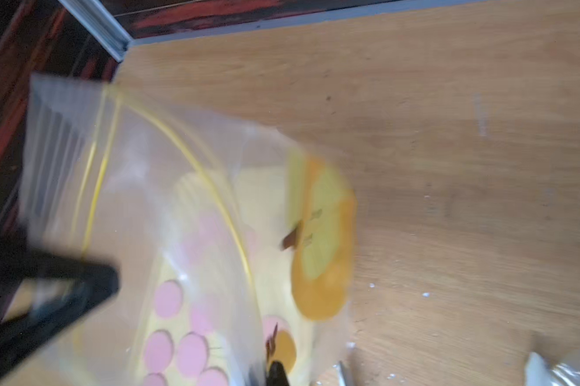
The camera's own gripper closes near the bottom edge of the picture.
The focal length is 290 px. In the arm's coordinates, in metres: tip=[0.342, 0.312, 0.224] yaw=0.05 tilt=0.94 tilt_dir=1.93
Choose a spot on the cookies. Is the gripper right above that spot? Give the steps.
Cookies: pixel (193, 356)
Going straight down, the gripper lands at: (350, 360)
Error right in the picture ≈ -0.172 m
Error up in the picture ≈ 0.000 m
Picture right, in the arm's axes = (cos(yaw), sin(yaw)) = (cos(0.05), sin(0.05)) = (0.999, 0.050)
Picture up, in the arm's axes = (-sin(yaw), cos(yaw)) = (-0.050, 0.999)
Move = error right × picture right + error up × picture up = -0.172 × (0.999, 0.050) + 0.000 × (-0.050, 0.999) = (-0.172, -0.009) m
Target = tip + move = (0.342, 0.312) + (-0.172, -0.009) = (0.170, 0.303) m
Distance to move = √((-0.172)² + (-0.009)²) = 0.172 m
Lined up (within 0.02 m)? 0.172 ≥ 0.02, so no
